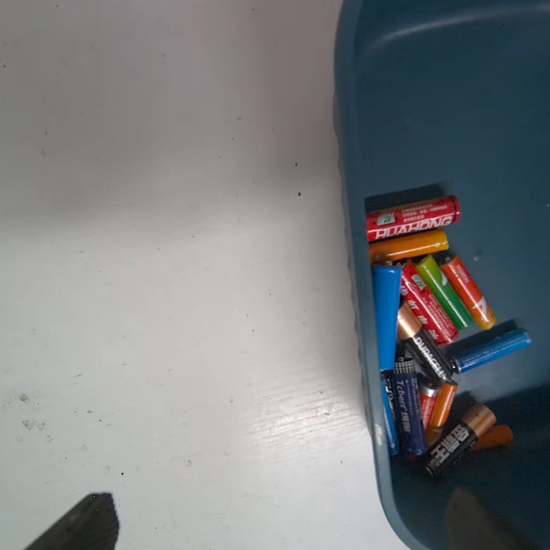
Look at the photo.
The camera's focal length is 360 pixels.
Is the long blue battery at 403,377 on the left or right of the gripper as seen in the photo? right
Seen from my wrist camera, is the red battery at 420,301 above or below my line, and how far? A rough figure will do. up 5 mm
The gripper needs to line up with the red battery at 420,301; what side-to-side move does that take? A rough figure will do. right 70 mm
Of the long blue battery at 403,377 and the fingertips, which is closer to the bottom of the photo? the fingertips
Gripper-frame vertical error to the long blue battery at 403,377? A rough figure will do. down 33 mm
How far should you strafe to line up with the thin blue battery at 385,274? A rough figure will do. right 48 mm
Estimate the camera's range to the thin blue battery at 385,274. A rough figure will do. 174 mm
